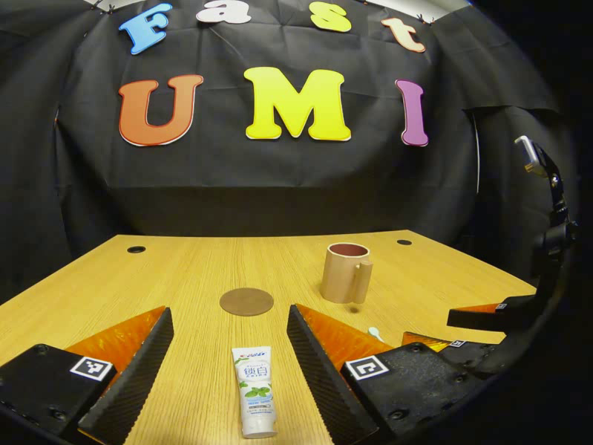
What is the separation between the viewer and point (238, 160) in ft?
2.14

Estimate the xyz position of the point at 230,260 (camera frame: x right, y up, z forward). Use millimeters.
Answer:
(-148, -100, 522)

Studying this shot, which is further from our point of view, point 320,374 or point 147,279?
point 147,279

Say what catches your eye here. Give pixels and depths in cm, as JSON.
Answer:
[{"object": "round brown coaster", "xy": [246, 301], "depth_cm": 35.7}, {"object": "handle", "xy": [364, 282], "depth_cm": 32.9}, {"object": "white toothpaste tube", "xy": [254, 391], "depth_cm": 17.5}, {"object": "wooden desktop", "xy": [200, 275], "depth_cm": 42.7}]

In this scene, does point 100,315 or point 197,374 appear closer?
point 197,374

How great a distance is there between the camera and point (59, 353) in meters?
0.04

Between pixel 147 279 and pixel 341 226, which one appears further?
pixel 341 226

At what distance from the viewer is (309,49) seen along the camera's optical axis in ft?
2.09

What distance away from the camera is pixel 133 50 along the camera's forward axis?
0.47 meters

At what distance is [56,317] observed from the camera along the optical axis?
18.2cm

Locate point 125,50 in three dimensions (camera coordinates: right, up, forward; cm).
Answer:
(-55.0, 72.0, 45.7)

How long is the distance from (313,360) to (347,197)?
70.6 centimetres

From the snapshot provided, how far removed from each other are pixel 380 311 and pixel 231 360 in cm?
24.5

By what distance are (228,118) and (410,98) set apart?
27.22 inches

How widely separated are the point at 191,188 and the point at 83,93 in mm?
546

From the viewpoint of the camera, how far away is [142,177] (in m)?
0.57

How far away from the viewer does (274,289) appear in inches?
16.03

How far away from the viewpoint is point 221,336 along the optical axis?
10.42 inches
